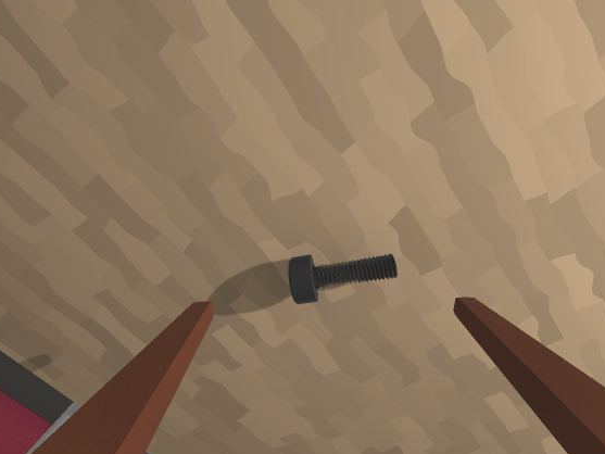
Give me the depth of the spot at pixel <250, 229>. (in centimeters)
Roughly 22.0 centimetres.
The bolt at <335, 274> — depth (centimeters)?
Roughly 20.2 centimetres.
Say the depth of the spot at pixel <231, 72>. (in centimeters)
Roughly 18.2 centimetres.
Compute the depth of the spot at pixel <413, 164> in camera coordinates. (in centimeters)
Roughly 19.5 centimetres.
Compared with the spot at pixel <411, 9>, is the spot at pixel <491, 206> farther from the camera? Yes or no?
Yes.
